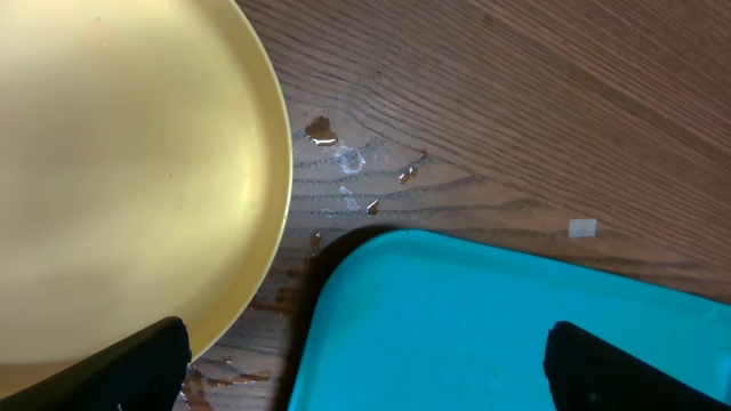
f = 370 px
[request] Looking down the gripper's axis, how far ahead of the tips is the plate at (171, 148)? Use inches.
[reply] 3.3
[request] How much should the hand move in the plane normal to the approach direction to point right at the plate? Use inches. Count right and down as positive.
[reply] [-3.3, -1.0]
